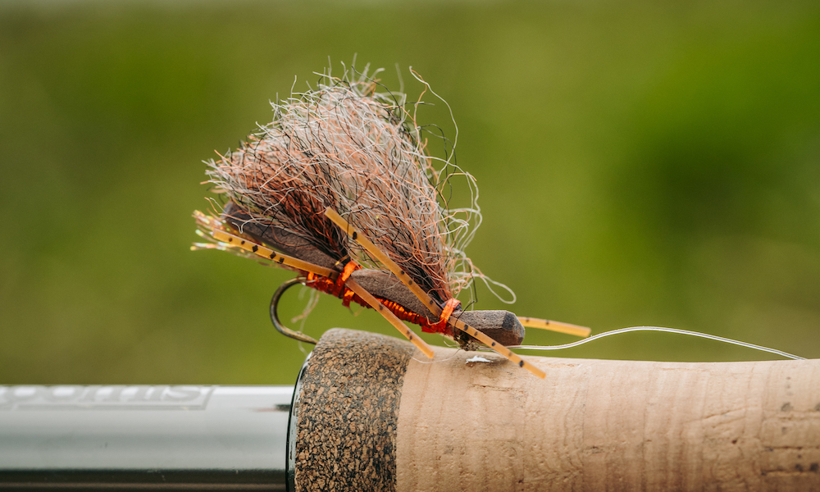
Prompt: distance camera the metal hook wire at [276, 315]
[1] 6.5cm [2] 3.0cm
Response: 1

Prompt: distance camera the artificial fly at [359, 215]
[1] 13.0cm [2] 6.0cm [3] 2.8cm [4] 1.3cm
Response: 2

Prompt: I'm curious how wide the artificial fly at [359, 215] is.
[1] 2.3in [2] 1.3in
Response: 2

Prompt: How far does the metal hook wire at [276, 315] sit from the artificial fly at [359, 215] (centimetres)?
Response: 1.4cm

